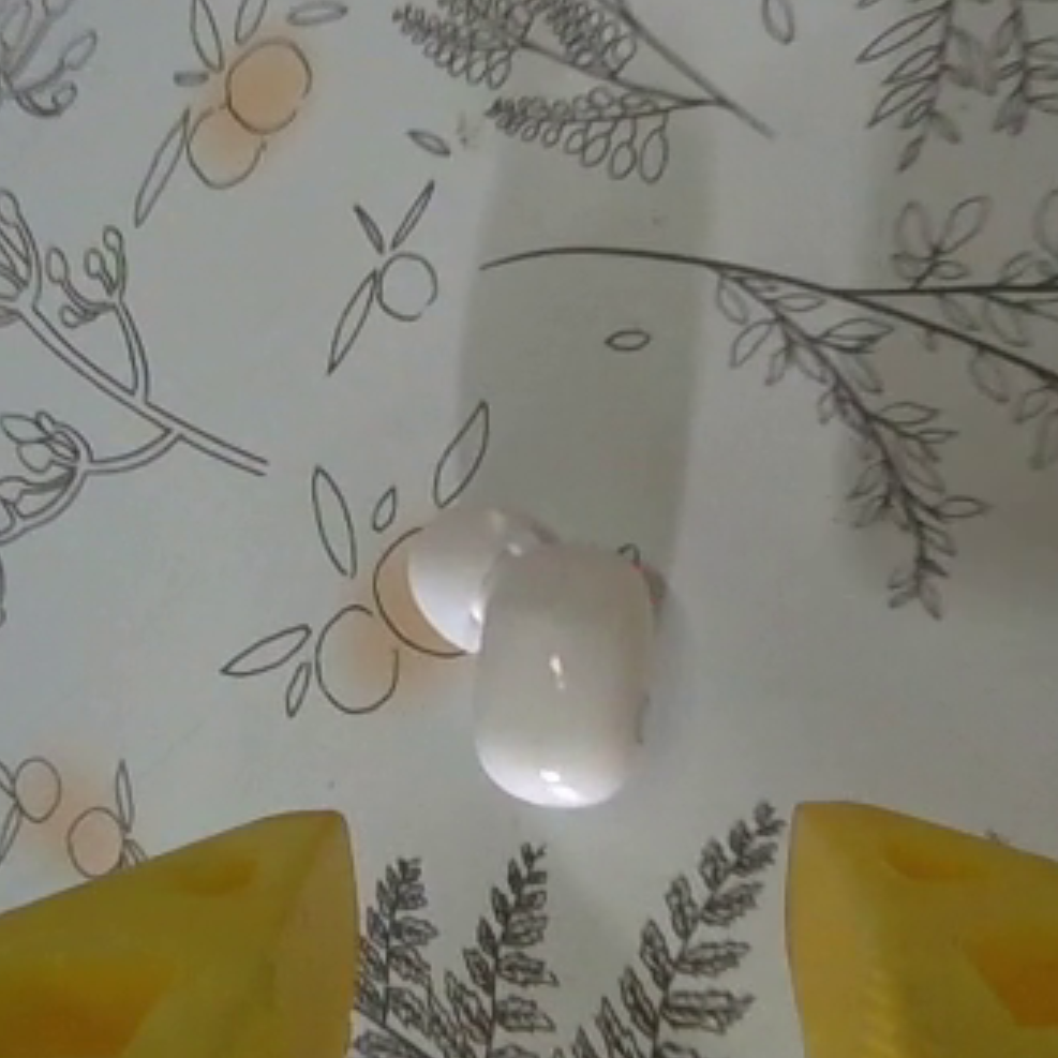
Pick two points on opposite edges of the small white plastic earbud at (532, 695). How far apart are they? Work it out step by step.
Real size: about 2.3 cm
Endpoints: (532, 525), (532, 802)
Size in pixels = 802 - 525 = 277 px
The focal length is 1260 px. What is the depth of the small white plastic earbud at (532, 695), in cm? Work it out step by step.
Distance = focal length * real size / size in pixels = 1260 * 2.3 / 277 = 10.5 cm
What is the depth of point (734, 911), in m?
0.105
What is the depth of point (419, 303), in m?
0.125
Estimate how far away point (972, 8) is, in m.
0.113
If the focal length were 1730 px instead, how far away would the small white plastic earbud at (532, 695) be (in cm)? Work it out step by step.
Distance = focal length * real size / size in pixels = 1730 * 2.3 / 277 = 14.4 cm
